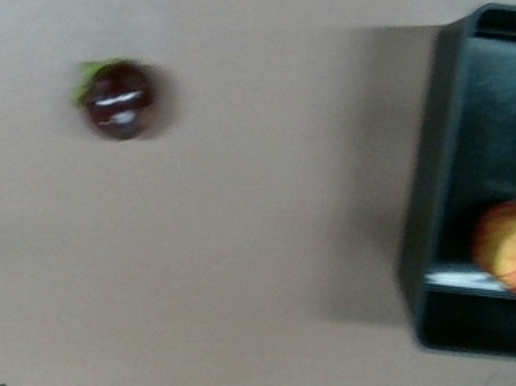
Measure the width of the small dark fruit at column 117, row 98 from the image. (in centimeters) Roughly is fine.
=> I'd put it at 6 cm.
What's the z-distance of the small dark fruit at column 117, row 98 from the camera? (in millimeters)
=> Depth: 460 mm.
